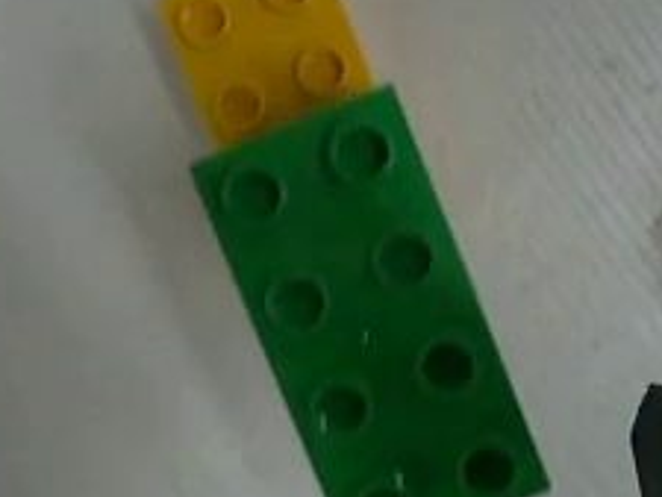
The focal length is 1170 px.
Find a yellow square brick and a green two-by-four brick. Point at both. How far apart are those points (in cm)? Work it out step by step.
Yellow square brick: at (266, 36), depth: about 20.6 cm
Green two-by-four brick: at (369, 316), depth: about 16.2 cm
Difference in the image plane: about 5.1 cm
Depth difference = 20.6 - 16.2 = 4.4 cm
Total distance = sqrt(difference in the image plane^2 + depth difference^2) = sqrt(5.1^2 + 4.4^2) = 6.7 cm
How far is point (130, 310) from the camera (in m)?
0.231
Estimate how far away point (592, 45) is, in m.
0.227
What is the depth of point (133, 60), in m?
0.227
